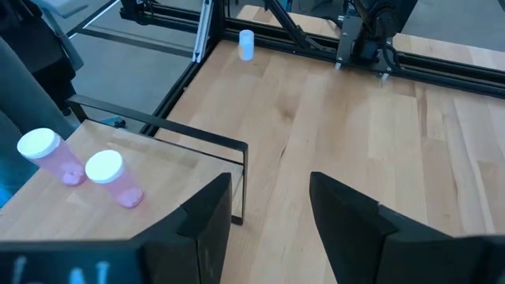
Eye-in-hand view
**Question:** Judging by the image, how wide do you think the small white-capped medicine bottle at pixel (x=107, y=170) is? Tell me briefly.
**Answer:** Just about 2.4 centimetres.

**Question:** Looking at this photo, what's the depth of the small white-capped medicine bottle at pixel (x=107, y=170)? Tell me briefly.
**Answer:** Estimated at 19.4 centimetres.

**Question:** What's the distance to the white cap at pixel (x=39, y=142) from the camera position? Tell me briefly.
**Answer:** Maybe 20.7 centimetres.

